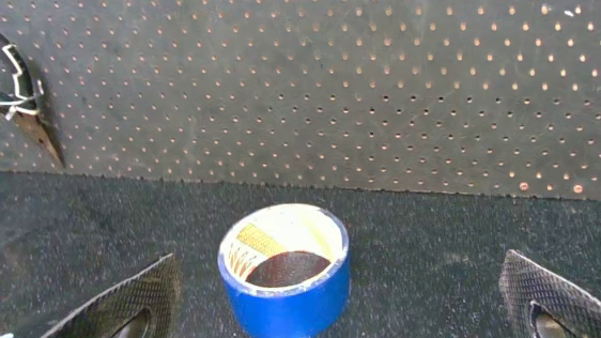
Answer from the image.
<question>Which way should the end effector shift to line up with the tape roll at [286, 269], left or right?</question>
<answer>left</answer>
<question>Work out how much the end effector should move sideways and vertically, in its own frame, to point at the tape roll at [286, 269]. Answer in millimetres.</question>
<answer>Shift 48 millimetres to the left and 151 millimetres down.</answer>
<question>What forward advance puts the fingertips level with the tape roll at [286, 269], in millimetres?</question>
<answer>About 135 millimetres along the axis.</answer>
